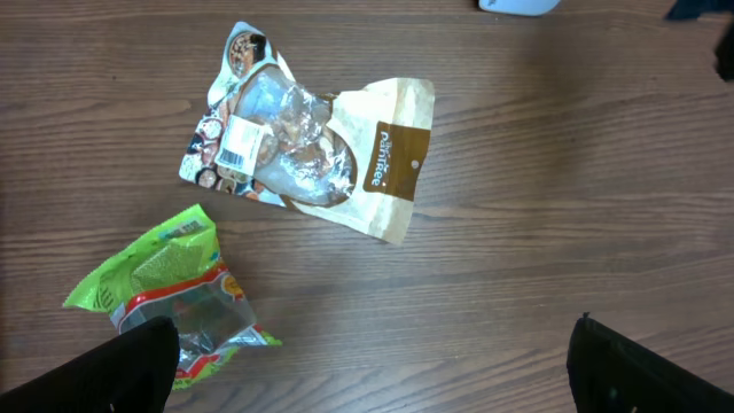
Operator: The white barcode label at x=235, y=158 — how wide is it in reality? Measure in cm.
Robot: 3.5 cm
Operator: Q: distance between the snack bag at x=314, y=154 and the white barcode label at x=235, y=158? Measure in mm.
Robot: 73 mm
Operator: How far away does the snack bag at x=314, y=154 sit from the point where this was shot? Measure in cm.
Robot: 35.5 cm
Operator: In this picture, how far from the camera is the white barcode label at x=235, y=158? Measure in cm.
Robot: 34.4 cm
